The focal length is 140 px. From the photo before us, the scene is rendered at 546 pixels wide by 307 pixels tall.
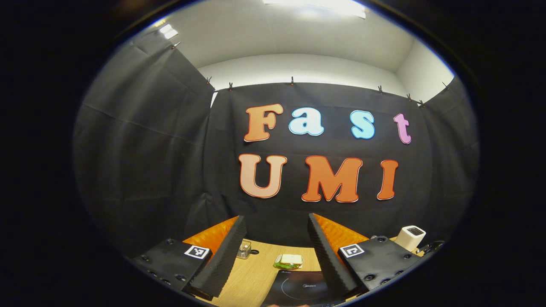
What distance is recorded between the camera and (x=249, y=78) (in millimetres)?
1542

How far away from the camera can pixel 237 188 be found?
0.837 metres

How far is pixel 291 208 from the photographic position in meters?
0.743

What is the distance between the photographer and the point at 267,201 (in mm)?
782

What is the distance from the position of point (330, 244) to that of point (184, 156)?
32.69 inches

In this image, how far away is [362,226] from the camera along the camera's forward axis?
61.1 cm

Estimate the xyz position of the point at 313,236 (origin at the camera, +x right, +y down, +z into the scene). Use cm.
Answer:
(3.9, 9.1, 10.5)

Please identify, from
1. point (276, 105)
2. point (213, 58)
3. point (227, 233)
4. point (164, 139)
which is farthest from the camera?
point (213, 58)

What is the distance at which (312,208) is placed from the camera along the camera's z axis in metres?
0.716

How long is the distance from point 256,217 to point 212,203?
32.4cm

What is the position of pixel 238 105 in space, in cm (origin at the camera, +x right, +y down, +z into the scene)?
(-25.5, -40.6, 92.1)

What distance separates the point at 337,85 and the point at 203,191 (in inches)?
50.18

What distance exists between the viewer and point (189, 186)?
2.275 feet

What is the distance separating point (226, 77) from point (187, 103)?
4.360 feet

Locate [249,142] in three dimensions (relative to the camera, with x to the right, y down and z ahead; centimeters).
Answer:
(-14.8, -8.1, 85.6)

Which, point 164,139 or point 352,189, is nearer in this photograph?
point 164,139

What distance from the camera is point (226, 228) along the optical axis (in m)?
0.109

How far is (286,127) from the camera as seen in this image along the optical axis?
0.816 m

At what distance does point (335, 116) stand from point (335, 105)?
0.095 metres

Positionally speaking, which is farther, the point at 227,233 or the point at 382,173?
the point at 382,173

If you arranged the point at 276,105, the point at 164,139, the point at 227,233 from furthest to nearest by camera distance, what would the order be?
the point at 276,105 > the point at 164,139 > the point at 227,233

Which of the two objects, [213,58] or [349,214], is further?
[213,58]

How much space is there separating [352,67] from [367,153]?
1.699 meters
